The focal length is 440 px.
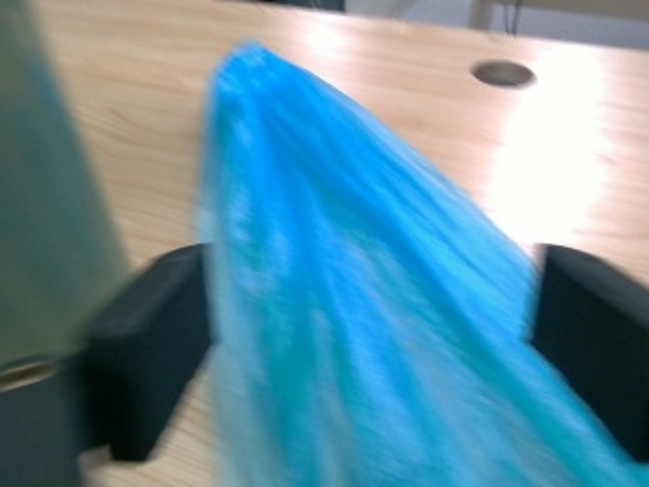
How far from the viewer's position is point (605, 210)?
240mm

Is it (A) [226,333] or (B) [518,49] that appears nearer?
(A) [226,333]

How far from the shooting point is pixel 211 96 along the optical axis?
30.1 cm

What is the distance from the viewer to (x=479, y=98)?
33.1 centimetres

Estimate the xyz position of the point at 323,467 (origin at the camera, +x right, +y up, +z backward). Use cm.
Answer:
(0.0, -7.9, -15.5)

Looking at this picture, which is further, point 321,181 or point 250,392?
point 321,181

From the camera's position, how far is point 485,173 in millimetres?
267

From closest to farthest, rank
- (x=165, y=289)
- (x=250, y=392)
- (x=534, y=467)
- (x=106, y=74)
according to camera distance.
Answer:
1. (x=165, y=289)
2. (x=534, y=467)
3. (x=250, y=392)
4. (x=106, y=74)

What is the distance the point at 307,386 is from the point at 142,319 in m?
0.117

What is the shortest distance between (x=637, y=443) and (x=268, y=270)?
16.2 centimetres

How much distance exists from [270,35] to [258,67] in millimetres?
138

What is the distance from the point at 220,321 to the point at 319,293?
46mm

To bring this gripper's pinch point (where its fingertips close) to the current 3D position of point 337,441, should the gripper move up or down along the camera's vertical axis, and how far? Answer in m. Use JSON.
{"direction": "down", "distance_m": 0.066}

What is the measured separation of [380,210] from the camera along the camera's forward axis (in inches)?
8.92

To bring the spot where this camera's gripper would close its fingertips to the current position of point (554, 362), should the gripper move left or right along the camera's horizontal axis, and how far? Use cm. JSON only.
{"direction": "right", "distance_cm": 3.5}

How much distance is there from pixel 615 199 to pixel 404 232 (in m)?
0.131

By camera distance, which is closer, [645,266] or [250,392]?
[250,392]

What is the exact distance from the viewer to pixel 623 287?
0.243ft

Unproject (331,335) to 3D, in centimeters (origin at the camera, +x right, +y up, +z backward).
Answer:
(0.3, -3.9, -18.8)

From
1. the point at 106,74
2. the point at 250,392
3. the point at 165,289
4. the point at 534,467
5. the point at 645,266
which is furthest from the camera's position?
the point at 106,74

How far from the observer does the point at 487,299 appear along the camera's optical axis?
19.5 cm

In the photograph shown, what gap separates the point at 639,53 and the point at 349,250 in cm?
34.7

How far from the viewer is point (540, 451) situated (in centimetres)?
15.4

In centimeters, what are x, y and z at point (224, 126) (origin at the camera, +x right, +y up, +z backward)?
(-6.3, 7.3, -27.8)

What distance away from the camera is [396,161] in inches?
9.92

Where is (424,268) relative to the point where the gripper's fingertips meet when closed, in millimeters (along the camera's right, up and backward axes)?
(35, -5, -93)

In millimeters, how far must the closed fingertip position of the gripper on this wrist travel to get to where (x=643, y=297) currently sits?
58
